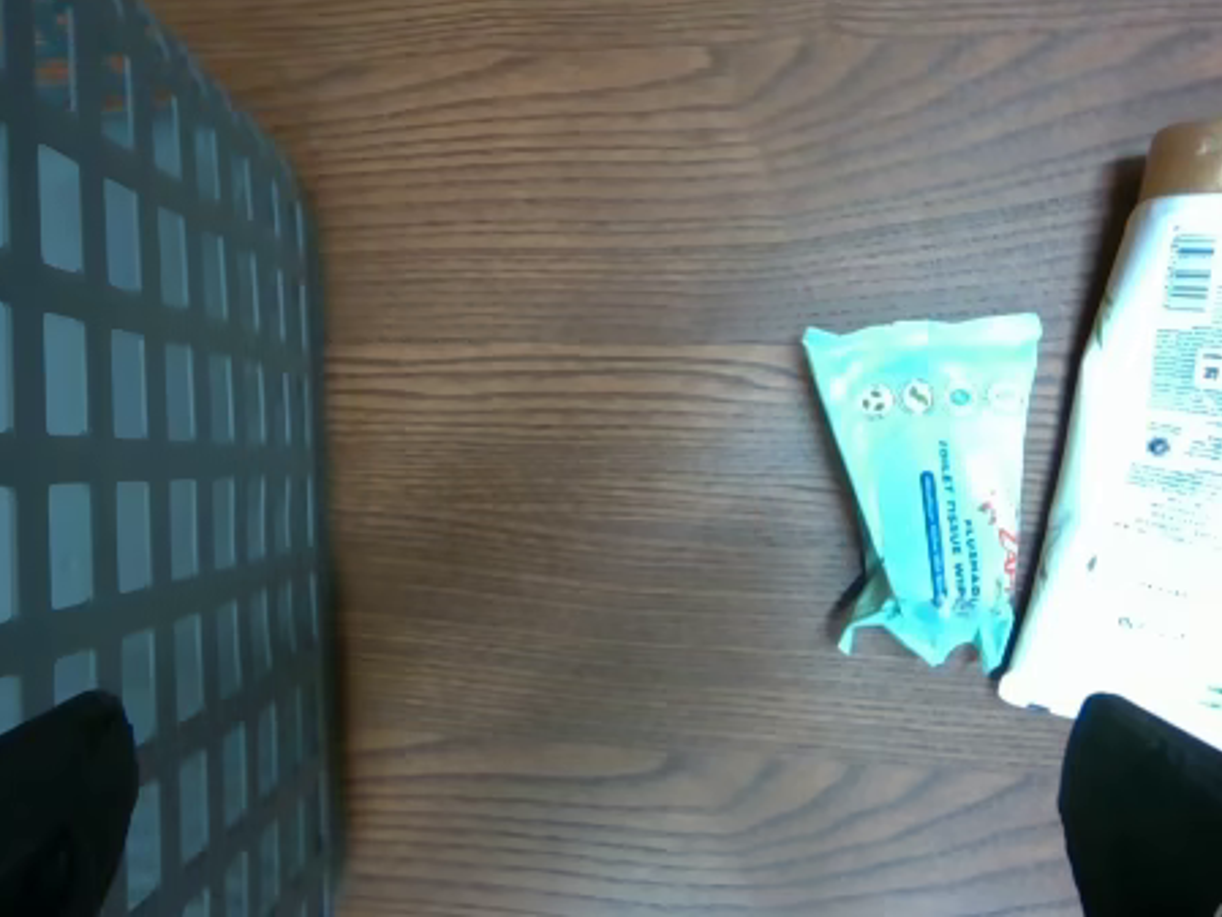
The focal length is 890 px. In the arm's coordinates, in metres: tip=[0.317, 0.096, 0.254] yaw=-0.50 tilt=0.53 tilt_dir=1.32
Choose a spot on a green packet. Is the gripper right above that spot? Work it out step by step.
Green packet: pixel (921, 382)
Where the gripper would land: (677, 554)
Offset right in the image ~ 0.090 m
Offset up in the image ~ 0.066 m
Image right, in the arm's axes = (cos(yaw), sin(yaw)) = (cos(-0.50), sin(-0.50)) = (0.878, -0.479)
Image up, in the arm's axes = (-sin(yaw), cos(yaw)) = (0.479, 0.878)
Move = offset right * image right + offset up * image up = 0.090 * (0.878, -0.479) + 0.066 * (0.479, 0.878) = (0.111, 0.015) m
New position = tip + move = (0.317, 0.096) + (0.111, 0.015) = (0.428, 0.111) m
Distance to move = sqrt(0.111**2 + 0.015**2) = 0.112 m
Lined up (within 0.02 m)? 0.112 >= 0.02, so no
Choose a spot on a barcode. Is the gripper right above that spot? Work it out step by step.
Barcode: pixel (1193, 248)
Where the gripper would land: (677, 554)
Offset right in the image ~ 0.173 m
Offset up in the image ~ 0.107 m
Image right, in the arm's axes = (cos(yaw), sin(yaw)) = (cos(-0.50), sin(-0.50)) = (0.878, -0.479)
Image up, in the arm's axes = (-sin(yaw), cos(yaw)) = (0.479, 0.878)
Move = offset right * image right + offset up * image up = 0.173 * (0.878, -0.479) + 0.107 * (0.479, 0.878) = (0.203, 0.011) m
New position = tip + move = (0.317, 0.096) + (0.203, 0.011) = (0.520, 0.107) m
Distance to move = sqrt(0.203**2 + 0.011**2) = 0.203 m
Lined up (within 0.02 m)? 0.203 >= 0.02, so no
